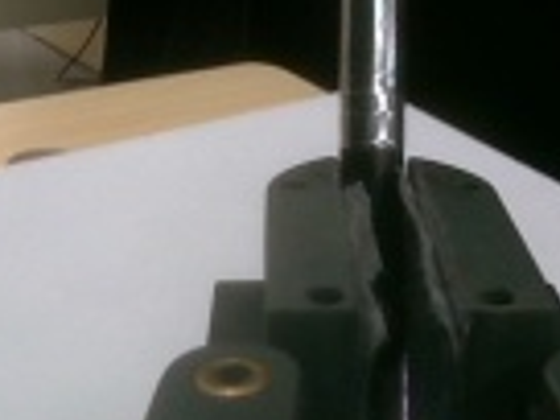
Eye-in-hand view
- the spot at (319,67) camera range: 156.3 cm.
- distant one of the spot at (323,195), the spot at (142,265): The spot at (142,265).
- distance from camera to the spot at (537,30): 129.8 cm.
